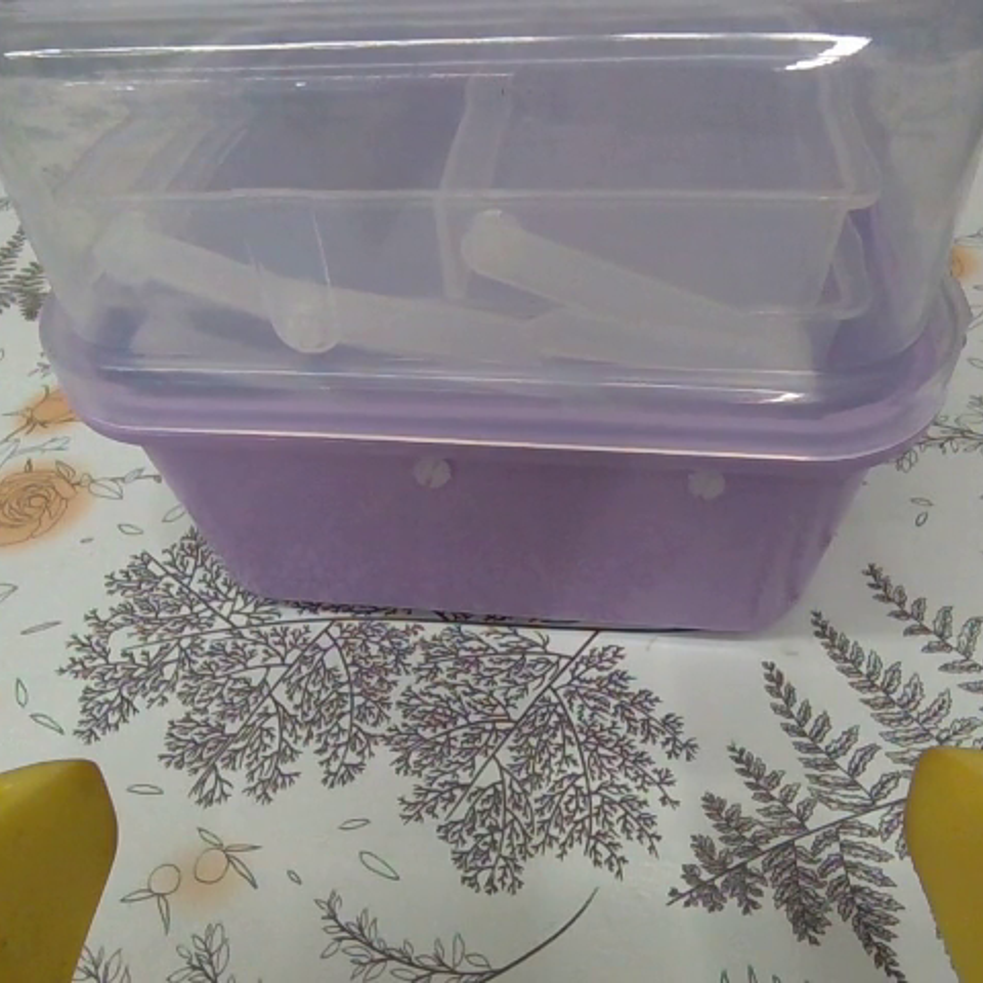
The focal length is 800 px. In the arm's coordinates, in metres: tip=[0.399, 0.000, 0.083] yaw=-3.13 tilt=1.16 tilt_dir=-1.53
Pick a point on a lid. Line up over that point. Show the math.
Lid: at (564, 224)
Going straight down, the gripper lands at: (532, 935)
Error right in the image ≈ 0.011 m
Error up in the image ≈ 0.064 m
Image right, in the arm's axes = (cos(yaw), sin(yaw)) = (cos(-3.13), sin(-3.13)) = (-1.000, -0.012)
Image up, in the arm's axes = (-sin(yaw), cos(yaw)) = (0.012, -1.000)
Move = error right × image right + error up × image up = 0.011 × (-1.000, -0.012) + 0.064 × (0.012, -1.000) = (-0.010, -0.064) m
Goal = tip + move = (0.399, 0.000) + (-0.010, -0.064) = (0.389, -0.064) m
Length of the move = √((-0.010)² + (-0.064)²) = 0.065 m
Lined up before moving (within 0.02 m)? 0.065 ≥ 0.02, so no
